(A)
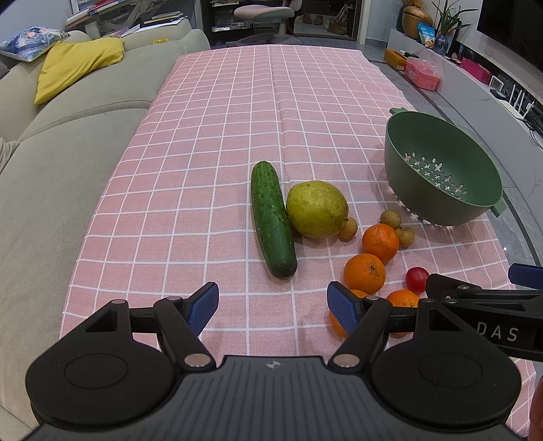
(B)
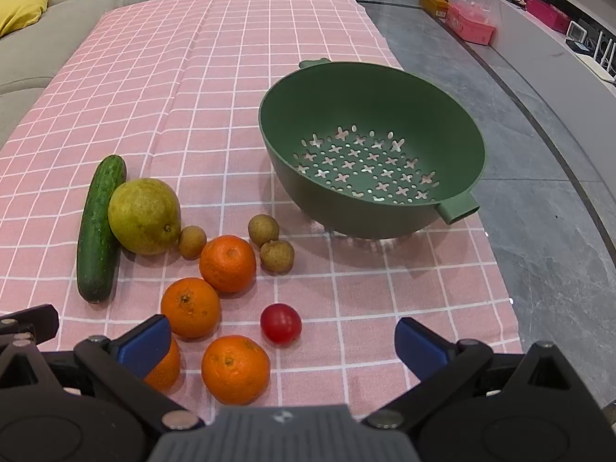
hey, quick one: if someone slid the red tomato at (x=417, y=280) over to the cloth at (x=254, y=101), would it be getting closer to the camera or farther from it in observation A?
Farther

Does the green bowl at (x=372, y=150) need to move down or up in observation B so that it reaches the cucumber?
Down

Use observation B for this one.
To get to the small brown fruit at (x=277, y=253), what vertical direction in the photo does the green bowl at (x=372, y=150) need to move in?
Down

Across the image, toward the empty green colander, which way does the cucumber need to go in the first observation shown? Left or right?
Right

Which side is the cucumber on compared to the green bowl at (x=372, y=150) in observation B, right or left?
Left

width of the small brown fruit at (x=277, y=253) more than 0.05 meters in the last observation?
No

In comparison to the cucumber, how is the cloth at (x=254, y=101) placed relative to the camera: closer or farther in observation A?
Farther

